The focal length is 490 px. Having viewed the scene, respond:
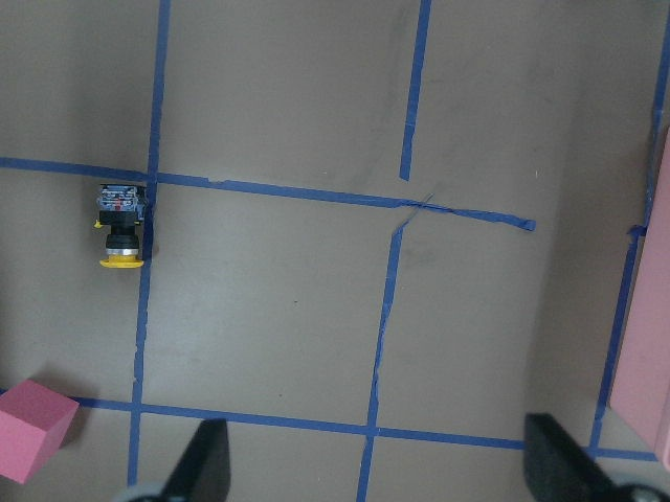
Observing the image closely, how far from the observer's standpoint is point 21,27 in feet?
1.48

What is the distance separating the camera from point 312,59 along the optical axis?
17.92 inches

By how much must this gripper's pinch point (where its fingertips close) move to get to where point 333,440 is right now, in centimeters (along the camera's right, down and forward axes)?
(-1.5, 13.8, 34.4)

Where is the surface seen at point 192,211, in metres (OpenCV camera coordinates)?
(-0.141, -0.040, 0.474)

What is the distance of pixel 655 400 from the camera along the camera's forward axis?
0.43 meters

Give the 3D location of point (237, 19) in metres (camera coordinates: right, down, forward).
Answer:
(-0.092, -0.217, 0.451)

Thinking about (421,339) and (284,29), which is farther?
(421,339)

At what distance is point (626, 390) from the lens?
0.47 m

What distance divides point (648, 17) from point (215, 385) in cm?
55.0

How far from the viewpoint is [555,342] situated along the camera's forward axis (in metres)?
0.49

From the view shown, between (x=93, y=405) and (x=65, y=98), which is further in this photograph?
(x=93, y=405)

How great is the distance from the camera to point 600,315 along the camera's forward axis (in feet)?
1.60

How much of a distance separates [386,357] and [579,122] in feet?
0.97

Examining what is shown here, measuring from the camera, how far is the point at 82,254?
480 mm

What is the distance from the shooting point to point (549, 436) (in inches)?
5.08

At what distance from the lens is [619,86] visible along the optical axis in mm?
460

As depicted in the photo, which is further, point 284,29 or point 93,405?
point 93,405

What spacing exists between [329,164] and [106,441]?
0.37 meters

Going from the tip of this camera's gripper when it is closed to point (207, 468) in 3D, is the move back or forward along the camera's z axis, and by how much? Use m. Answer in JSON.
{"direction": "back", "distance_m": 0.037}

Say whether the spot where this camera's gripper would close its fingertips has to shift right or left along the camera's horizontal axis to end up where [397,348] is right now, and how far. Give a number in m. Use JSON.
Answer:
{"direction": "right", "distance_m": 0.049}

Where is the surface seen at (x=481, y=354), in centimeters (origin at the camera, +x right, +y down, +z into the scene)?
(14.7, 10.3, 49.3)

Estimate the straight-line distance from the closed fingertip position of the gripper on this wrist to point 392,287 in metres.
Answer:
0.33

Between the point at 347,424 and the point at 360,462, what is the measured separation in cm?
4.5

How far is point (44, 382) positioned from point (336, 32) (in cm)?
45.4

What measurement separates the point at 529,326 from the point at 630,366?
0.10 m
